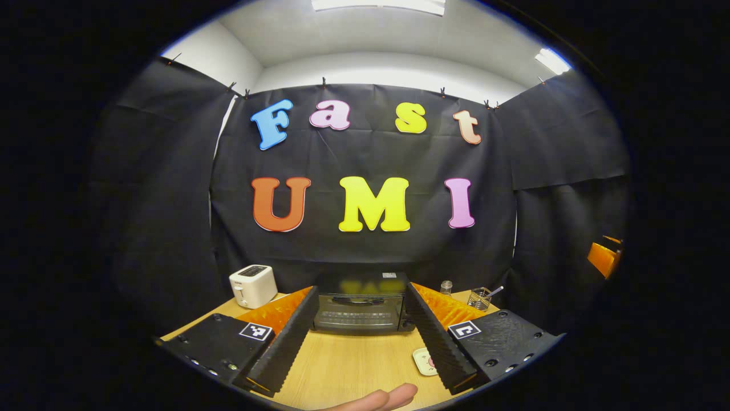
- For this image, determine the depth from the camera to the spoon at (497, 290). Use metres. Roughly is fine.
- The spoon at (497, 290) sits about 0.43 metres away.
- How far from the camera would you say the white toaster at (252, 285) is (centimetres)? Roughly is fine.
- Somewhere near 51 centimetres.
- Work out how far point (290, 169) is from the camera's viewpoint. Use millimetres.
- 818 millimetres, roughly.
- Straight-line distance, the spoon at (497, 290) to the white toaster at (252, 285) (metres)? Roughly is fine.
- Just about 0.84 metres.
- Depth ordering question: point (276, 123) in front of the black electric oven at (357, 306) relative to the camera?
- no
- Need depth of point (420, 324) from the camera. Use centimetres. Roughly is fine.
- It's 10 centimetres away.
